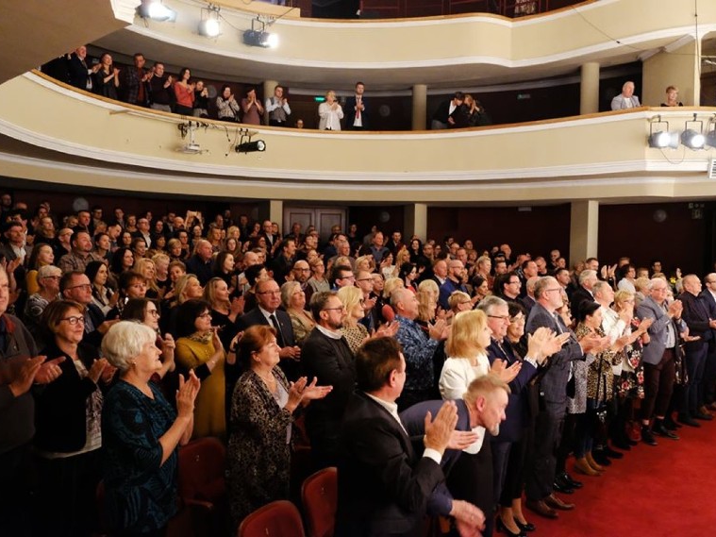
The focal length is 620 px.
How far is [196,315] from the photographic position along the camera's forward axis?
3.37 metres

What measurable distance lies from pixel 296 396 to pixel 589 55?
9999 millimetres

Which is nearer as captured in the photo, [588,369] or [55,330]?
[55,330]

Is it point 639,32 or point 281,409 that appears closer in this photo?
point 281,409

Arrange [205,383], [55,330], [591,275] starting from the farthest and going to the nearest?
[591,275]
[205,383]
[55,330]

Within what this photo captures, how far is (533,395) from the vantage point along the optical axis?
11.6ft

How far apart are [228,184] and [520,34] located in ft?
20.1

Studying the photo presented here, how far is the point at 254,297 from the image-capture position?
4549 millimetres

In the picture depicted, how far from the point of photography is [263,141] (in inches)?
430

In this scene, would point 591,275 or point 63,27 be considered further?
point 591,275

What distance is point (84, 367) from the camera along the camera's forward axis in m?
2.85

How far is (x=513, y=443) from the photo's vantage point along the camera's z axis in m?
3.59

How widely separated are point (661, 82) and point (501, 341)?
8846mm

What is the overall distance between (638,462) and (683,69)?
7.66 m

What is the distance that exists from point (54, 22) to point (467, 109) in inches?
356

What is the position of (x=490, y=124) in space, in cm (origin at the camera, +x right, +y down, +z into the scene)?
(253, -276, 1179)

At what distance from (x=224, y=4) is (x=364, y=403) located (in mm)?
10637

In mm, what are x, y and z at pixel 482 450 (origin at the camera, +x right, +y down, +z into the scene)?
(565, 826, 2794)

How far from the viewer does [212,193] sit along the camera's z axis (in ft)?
36.4

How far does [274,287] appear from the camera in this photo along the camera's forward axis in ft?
13.2

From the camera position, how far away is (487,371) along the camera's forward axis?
10.2ft

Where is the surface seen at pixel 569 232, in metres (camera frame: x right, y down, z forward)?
(4.20, -0.71, 12.23)

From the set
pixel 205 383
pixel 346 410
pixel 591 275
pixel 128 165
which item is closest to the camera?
pixel 346 410
